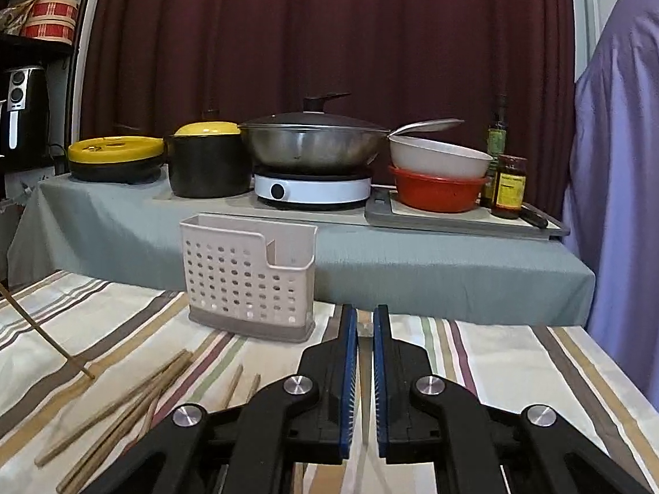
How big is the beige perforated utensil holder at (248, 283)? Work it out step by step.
True size ≈ 15.9 cm
Opposite edges: (245, 335), (248, 218)
Size in the image = sqrt((248 - 245)^2 + (335 - 218)^2) = 117 px
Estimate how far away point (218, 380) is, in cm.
34.7
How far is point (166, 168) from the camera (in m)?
0.974
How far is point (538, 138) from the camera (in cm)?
86.3
